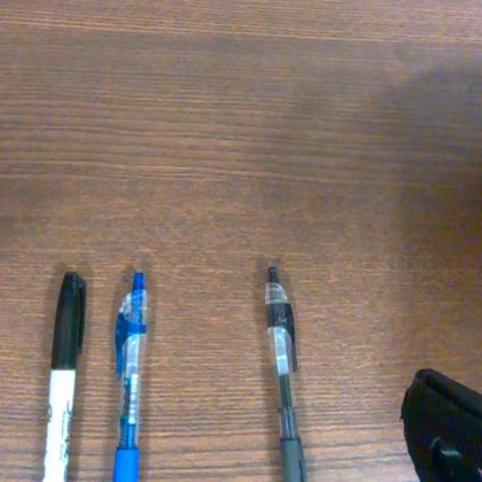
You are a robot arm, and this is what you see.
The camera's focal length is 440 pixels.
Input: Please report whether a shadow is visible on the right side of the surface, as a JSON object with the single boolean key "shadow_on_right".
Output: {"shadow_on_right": true}
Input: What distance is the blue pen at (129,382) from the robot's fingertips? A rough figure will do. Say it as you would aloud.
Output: one hundred thirty-six millimetres
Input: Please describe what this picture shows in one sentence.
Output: The picture shows a black-capped white marker, a blue pen and a dark grey pen lying side by side on a brown wood-grain surface, with part of a black object at the lower right edge.
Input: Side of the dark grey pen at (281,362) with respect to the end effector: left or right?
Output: right
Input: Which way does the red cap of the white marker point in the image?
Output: The cap of the white marker is black, not red, and it points towards the top of the image.
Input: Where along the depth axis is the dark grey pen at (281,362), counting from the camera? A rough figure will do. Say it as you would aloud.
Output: two hundred twenty-seven millimetres
